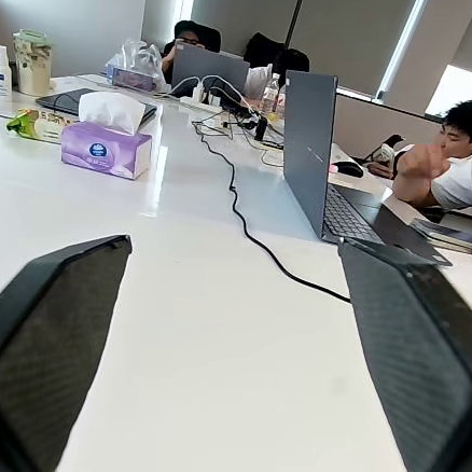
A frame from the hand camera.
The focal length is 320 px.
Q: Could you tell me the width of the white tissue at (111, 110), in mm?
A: Looks like 57 millimetres.
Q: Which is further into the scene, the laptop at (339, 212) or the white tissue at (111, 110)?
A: The laptop, I'd say.
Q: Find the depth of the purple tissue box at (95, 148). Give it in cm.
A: Somewhere near 52.2 centimetres.
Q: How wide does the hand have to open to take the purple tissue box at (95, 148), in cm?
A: About 6.9 centimetres.
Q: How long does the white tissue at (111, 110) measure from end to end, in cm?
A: I'd guess 10.5 centimetres.
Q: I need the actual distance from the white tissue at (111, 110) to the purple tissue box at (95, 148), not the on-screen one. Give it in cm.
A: The distance is about 7.1 centimetres.
